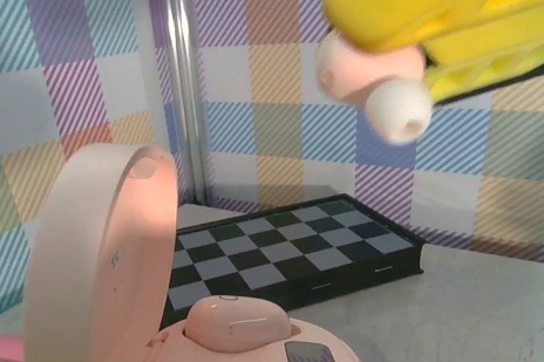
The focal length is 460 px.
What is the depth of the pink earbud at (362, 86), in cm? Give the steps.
Physical span ≈ 2.2 cm
Edge pixels: (318, 78), (430, 100)
Span in the image = √((430 - 318)² + (100 - 78)²) = 114 px
Distance from the camera = focal length · physical span / span in the image = 460 · 2.2 / 114 = 8.9 cm
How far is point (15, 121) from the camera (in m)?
0.546
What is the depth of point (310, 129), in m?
0.721
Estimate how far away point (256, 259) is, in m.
0.524
